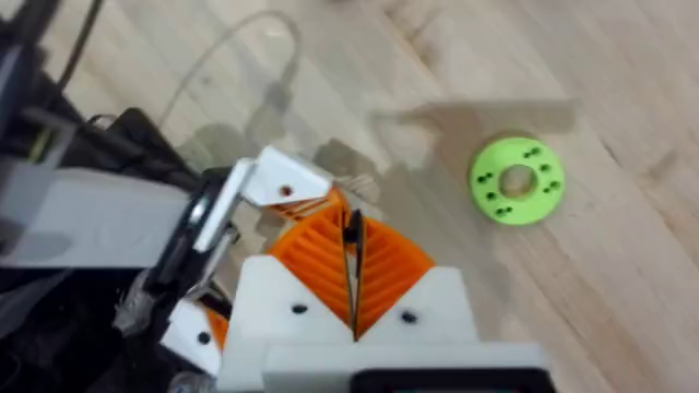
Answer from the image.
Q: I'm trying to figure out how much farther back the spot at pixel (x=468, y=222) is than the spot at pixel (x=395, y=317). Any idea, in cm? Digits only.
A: 30.6
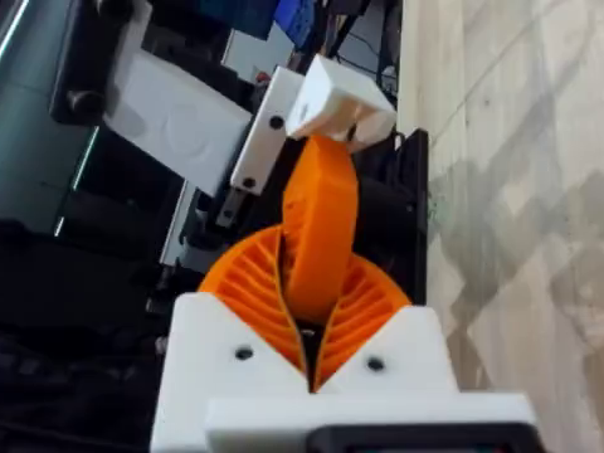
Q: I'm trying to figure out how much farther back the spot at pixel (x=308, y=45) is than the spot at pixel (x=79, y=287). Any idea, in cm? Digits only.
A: 72.8
